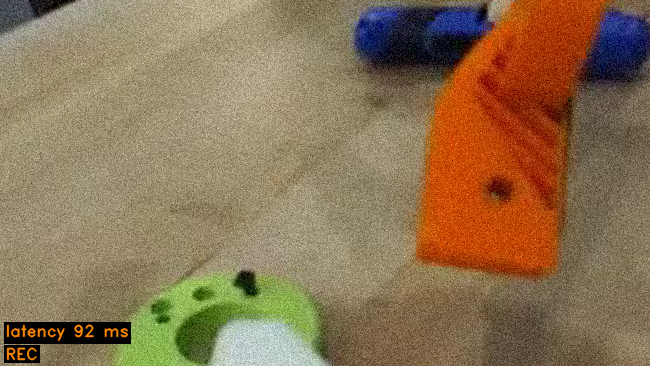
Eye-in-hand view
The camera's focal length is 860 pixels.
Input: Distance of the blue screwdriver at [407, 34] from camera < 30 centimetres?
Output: nope
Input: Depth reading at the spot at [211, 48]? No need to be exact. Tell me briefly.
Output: The spot at [211, 48] sits about 67 centimetres away.
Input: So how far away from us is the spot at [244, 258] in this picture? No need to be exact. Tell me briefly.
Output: Somewhere near 46 centimetres.
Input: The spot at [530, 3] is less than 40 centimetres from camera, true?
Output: yep
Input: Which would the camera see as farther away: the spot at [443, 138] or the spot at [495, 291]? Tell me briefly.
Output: The spot at [495, 291] is farther.
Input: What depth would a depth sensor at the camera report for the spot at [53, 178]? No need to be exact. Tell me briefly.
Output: Its depth is about 54 centimetres.
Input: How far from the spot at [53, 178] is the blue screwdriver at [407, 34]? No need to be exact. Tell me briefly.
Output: Approximately 25 centimetres.
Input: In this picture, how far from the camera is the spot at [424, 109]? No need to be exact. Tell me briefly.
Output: 57 centimetres or so.
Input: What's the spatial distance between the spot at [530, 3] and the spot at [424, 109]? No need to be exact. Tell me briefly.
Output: Straight line: 34 centimetres.
